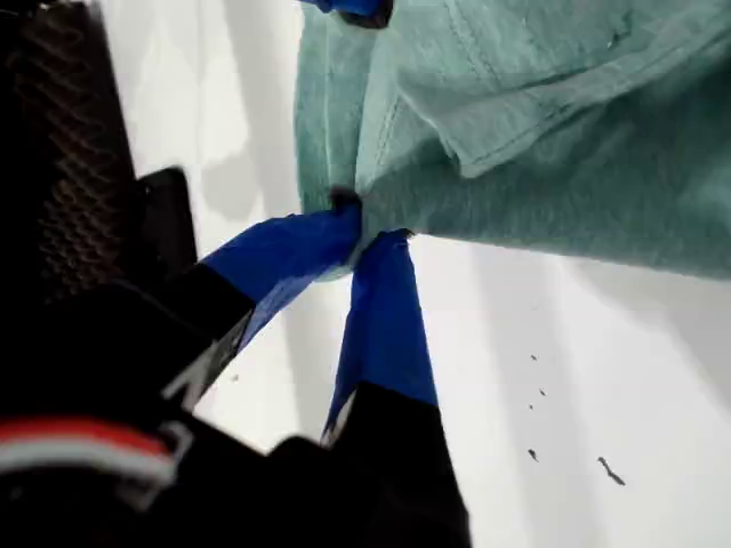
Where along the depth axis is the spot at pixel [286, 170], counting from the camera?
Maybe 39.3 centimeters.

